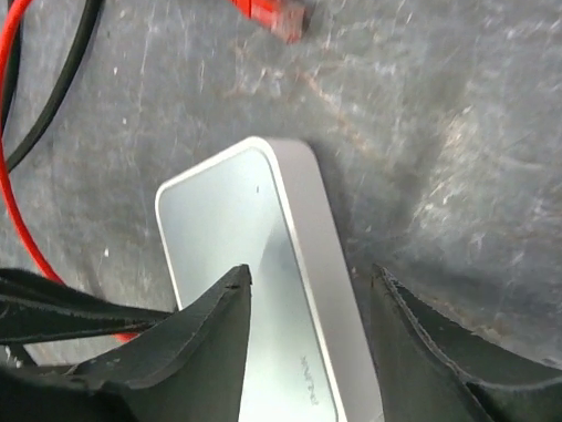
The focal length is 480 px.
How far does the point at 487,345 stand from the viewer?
0.08m

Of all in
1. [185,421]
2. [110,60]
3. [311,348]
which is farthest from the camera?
[110,60]

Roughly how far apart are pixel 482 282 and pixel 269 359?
74 millimetres

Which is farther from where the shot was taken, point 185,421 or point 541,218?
point 541,218

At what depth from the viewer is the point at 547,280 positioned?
125 millimetres

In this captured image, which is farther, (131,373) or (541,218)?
(541,218)

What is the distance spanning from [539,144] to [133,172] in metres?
0.19

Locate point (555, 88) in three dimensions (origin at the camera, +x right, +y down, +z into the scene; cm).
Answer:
(7.2, -3.2, 11.9)

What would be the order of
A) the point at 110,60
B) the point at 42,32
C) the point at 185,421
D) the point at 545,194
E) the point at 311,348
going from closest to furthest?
1. the point at 185,421
2. the point at 545,194
3. the point at 311,348
4. the point at 110,60
5. the point at 42,32

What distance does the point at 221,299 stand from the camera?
11.2 cm

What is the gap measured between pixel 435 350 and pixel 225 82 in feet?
0.49

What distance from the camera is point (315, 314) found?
0.15m

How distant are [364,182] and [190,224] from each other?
6.9cm

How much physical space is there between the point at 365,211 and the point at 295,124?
4.2cm

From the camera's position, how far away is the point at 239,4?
0.18 m

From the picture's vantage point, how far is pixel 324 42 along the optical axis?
0.16m

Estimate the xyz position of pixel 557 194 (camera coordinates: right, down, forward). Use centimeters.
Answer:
(7.3, -0.4, 12.1)

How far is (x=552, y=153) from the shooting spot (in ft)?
0.40

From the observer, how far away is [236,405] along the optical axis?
114 millimetres

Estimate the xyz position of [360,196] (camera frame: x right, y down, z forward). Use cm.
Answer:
(2.7, -0.5, 16.1)

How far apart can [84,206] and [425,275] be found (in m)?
0.21

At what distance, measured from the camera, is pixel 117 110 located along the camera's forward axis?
0.25m

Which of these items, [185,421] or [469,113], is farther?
[469,113]
